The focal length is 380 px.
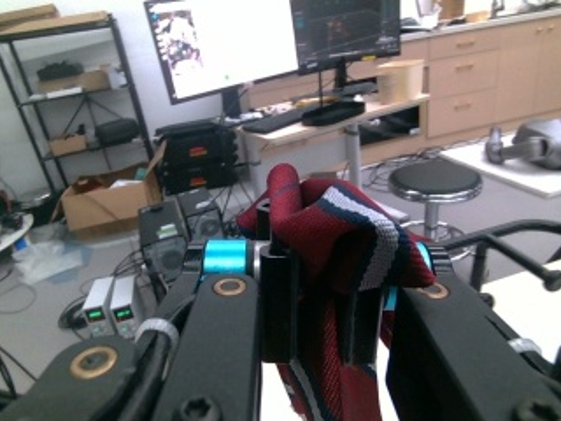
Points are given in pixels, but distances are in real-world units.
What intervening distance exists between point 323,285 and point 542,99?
3665 mm

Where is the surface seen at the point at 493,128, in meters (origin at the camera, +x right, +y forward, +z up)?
(1.413, 2.550, 0.541)

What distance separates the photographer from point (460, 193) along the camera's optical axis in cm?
125.3

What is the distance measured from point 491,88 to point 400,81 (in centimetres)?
173.7

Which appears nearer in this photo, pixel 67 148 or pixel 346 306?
pixel 346 306

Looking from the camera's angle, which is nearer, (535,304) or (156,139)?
(535,304)

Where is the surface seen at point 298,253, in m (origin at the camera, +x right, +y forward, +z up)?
(0.004, 0.081, -0.009)

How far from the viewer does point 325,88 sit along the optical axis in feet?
6.986

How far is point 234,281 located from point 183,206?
1.658 metres

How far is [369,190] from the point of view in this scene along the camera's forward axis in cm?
237.0

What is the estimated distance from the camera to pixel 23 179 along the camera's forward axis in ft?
8.719

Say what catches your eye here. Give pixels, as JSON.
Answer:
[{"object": "tie", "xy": [337, 218]}]

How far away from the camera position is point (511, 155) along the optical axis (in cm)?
231.7

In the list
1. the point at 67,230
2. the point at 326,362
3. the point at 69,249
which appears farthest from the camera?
the point at 67,230

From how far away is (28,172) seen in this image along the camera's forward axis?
8.699 feet

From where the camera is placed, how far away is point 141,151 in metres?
2.728

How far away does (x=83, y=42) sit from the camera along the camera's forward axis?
2514 millimetres

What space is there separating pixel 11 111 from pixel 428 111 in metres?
2.899
